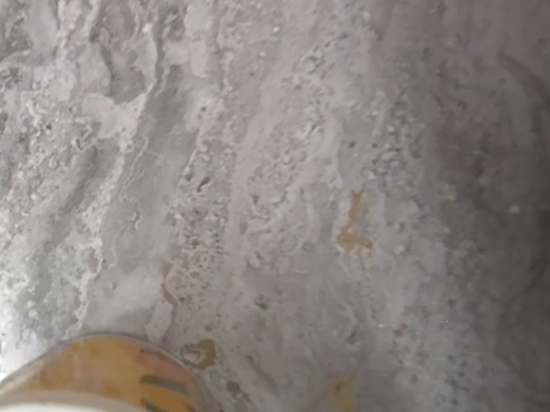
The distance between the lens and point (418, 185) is 5.8 inches.
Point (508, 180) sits 5.9 inches from the camera.
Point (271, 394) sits 5.4 inches from the camera.
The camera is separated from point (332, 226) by 5.7 inches.
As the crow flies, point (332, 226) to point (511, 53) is 2.2 inches.
